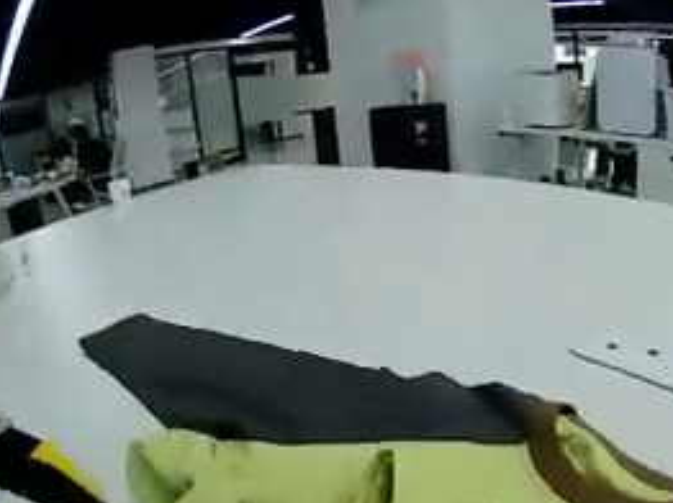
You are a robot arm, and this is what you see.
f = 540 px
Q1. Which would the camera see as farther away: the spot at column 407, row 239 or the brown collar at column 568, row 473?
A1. the spot at column 407, row 239

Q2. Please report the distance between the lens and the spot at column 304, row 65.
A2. roughly 3.39 meters

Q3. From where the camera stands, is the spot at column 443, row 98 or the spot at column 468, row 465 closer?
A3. the spot at column 468, row 465

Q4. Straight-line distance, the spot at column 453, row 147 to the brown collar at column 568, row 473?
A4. roughly 2.52 meters

